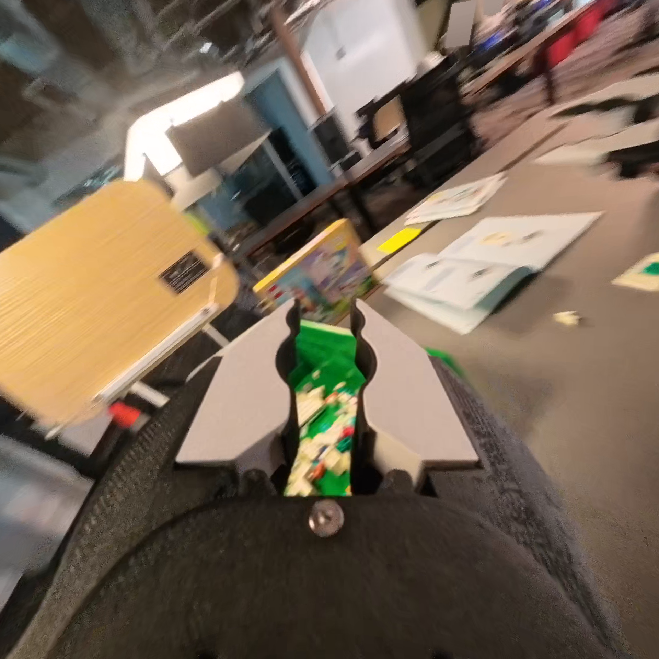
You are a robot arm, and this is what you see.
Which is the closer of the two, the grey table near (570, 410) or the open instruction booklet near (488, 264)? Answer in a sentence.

Between the grey table near (570, 410) and the open instruction booklet near (488, 264), the one that comes first in depth is the grey table.

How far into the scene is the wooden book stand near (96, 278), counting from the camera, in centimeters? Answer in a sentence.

In this image, the depth of the wooden book stand near (96, 278) is roughly 39.9 centimeters.

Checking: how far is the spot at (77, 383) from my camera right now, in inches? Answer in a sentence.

The range from the camera to the spot at (77, 383) is 15.6 inches.

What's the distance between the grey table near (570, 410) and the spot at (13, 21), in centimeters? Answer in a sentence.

The grey table near (570, 410) and the spot at (13, 21) sit about 373.7 centimeters from each other.

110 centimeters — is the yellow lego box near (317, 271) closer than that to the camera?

yes

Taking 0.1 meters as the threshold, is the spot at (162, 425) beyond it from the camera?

no

